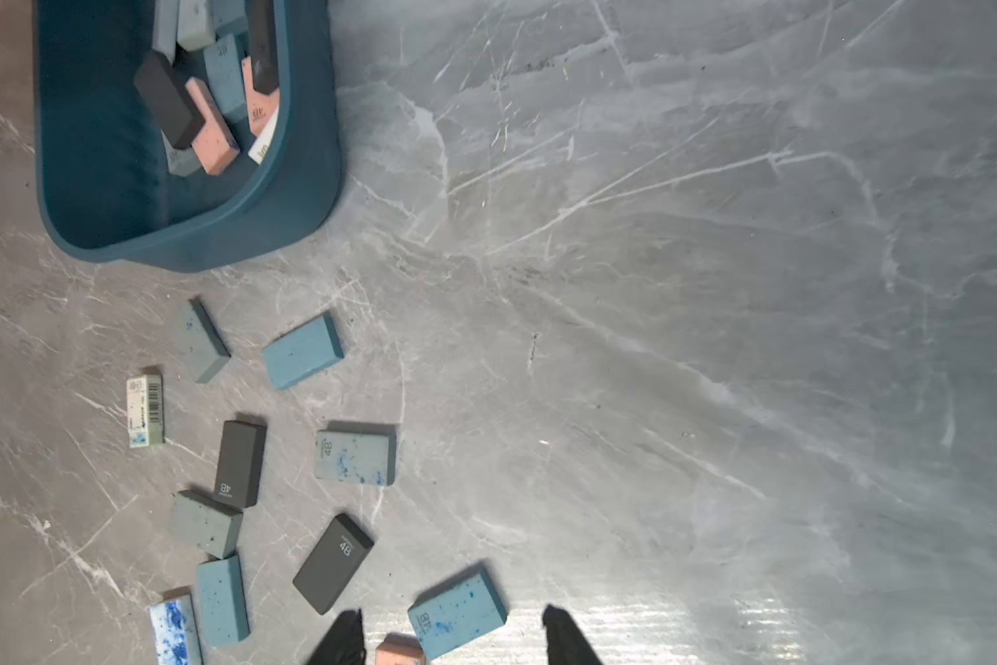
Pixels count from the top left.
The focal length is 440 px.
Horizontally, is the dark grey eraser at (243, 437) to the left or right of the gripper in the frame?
left
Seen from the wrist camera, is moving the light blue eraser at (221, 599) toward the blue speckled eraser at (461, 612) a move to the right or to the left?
right
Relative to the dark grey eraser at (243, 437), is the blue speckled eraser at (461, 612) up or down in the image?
down
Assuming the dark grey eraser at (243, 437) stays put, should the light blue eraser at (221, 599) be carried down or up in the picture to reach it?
up
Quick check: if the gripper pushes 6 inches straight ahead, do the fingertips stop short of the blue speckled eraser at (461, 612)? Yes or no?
no
